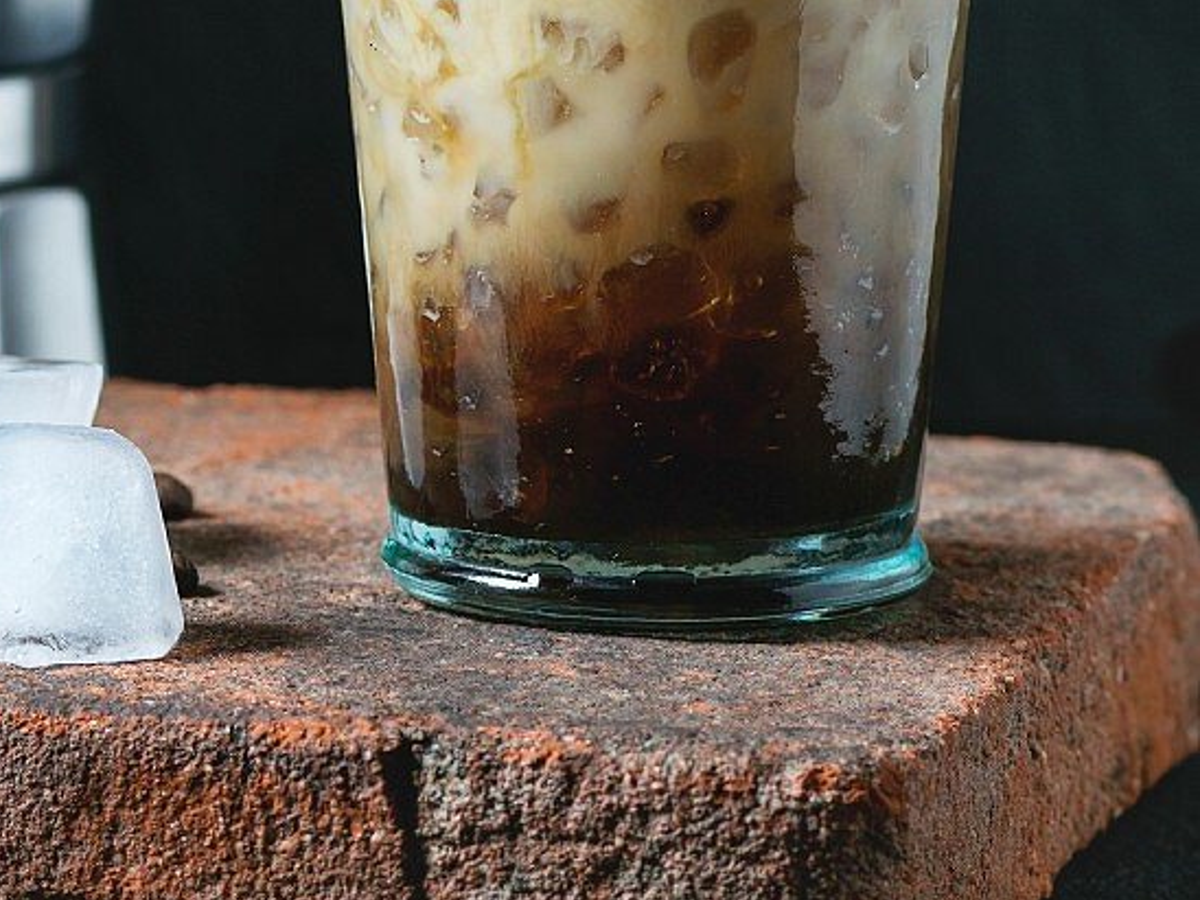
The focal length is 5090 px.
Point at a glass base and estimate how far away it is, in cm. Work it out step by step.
Position in the image: (651, 579)
Edge pixels: (395, 574), (931, 570)
Size in pixels = √((931 - 395)² + (574 - 570)²) = 536 px
Physical size ≈ 6.4 cm
Distance from the camera = focal length × physical size / size in pixels = 5090 × 6.4 / 536 = 60.8 cm
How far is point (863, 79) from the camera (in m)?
0.600
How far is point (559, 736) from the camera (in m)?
0.567
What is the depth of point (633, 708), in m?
0.577
